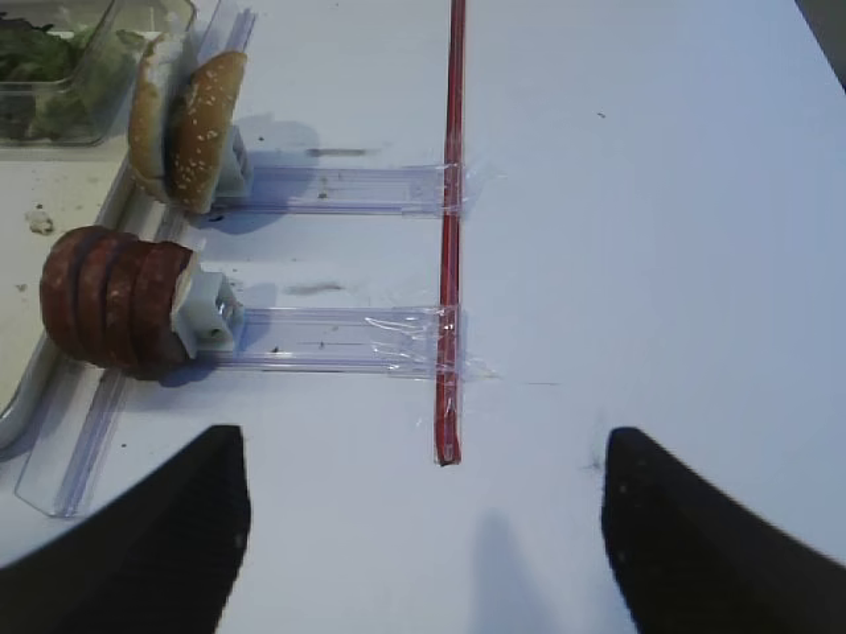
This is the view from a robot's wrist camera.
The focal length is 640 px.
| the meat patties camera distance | 26.8 cm |
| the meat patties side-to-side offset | left by 12.9 cm |
